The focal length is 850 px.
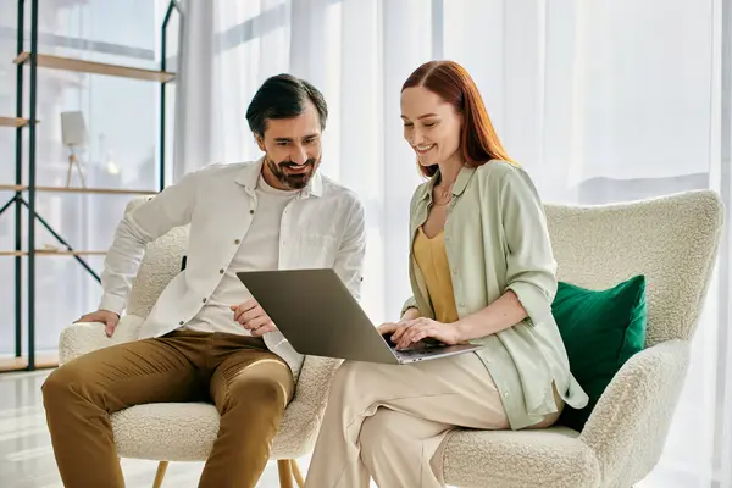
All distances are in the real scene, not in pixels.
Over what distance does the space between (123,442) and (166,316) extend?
407mm

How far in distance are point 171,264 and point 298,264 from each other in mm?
435

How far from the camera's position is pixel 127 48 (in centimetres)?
545

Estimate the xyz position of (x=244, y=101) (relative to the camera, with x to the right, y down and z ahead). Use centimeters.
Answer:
(-58, -67, 401)

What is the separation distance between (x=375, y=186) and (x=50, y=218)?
9.32 feet

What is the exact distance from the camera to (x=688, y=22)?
6.64 feet

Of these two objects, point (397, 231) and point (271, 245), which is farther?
point (397, 231)

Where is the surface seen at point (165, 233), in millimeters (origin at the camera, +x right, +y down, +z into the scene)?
(-539, -28, 2271)

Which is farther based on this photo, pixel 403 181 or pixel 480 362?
pixel 403 181

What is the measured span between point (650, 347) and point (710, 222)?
11.4 inches

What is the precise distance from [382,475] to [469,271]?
1.35ft

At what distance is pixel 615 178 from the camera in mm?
2227

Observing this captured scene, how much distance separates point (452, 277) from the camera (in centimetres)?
164

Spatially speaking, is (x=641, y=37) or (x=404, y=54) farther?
(x=404, y=54)

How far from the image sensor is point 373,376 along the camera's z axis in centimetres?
151

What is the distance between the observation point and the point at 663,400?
152 centimetres

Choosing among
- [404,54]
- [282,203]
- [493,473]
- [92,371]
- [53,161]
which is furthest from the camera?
[53,161]

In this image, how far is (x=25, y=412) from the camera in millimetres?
3514

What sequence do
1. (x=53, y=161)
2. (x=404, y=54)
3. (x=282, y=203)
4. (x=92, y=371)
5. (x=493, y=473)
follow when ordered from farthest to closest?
(x=53, y=161) → (x=404, y=54) → (x=282, y=203) → (x=92, y=371) → (x=493, y=473)

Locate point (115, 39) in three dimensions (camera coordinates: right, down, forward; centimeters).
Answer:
(-160, -131, 541)

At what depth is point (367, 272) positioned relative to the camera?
10.3 ft

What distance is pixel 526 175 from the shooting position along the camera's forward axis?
5.36ft

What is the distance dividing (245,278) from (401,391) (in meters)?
0.35
